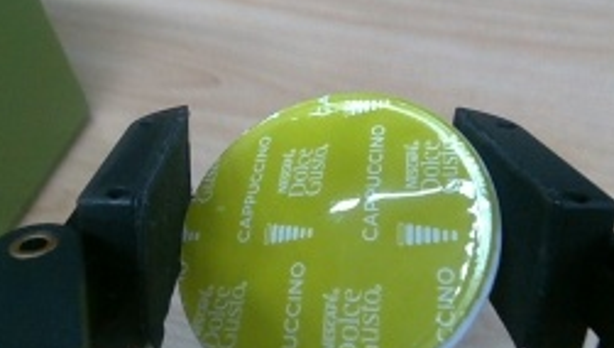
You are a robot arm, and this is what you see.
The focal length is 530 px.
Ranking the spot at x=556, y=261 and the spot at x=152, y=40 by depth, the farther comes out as the spot at x=152, y=40.
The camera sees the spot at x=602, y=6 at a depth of 22.7 centimetres.
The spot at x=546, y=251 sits 7.3 centimetres from the camera.
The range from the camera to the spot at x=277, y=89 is 19.5 centimetres.
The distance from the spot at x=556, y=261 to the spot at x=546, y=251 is 0.2 centimetres.
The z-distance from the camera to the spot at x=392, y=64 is 20.4 centimetres.
